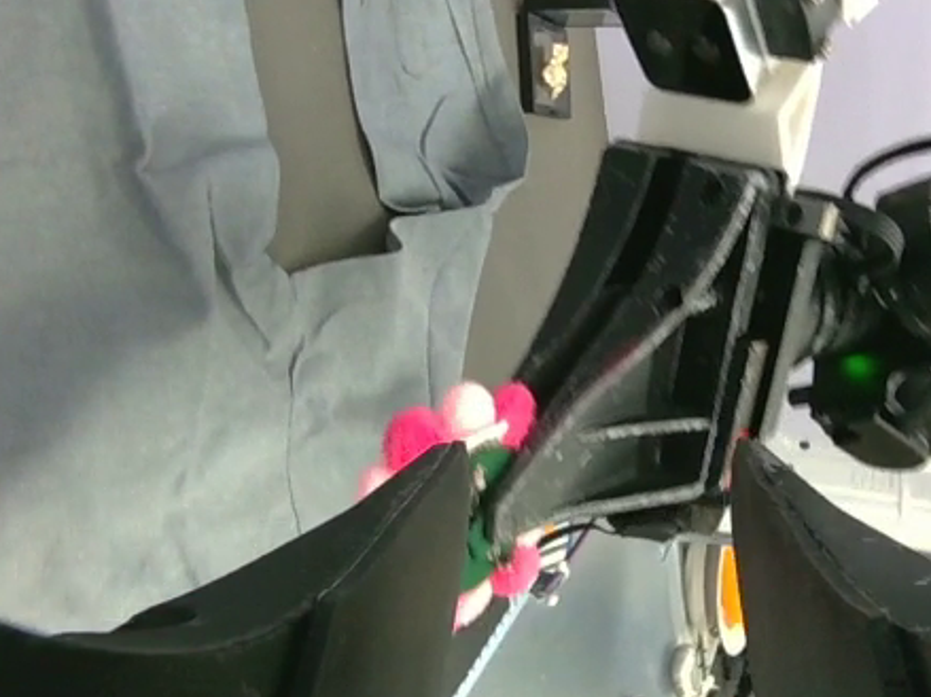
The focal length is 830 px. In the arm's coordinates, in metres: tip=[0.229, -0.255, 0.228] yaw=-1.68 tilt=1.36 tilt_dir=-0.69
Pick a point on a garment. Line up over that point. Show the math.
Garment: at (138, 403)
Going straight down, the gripper lands: left of the image
Gap right in the image ≈ 0.063 m
Gap up in the image ≈ 0.015 m
Image right, in the arm's axes = (cos(yaw), sin(yaw)) = (cos(-1.68), sin(-1.68)) = (-0.109, -0.994)
Image up, in the arm's axes = (-sin(yaw), cos(yaw)) = (0.994, -0.109)
Move = gap right * image right + gap up * image up = 0.063 * (-0.109, -0.994) + 0.015 * (0.994, -0.109) = (0.008, -0.064) m
New position = tip + move = (0.229, -0.255) + (0.008, -0.064) = (0.237, -0.319) m
Distance to move = sqrt(0.008^2 + (-0.064)^2) = 0.064 m
Lined up already (within 0.02 m)? 0.064 >= 0.02, so no
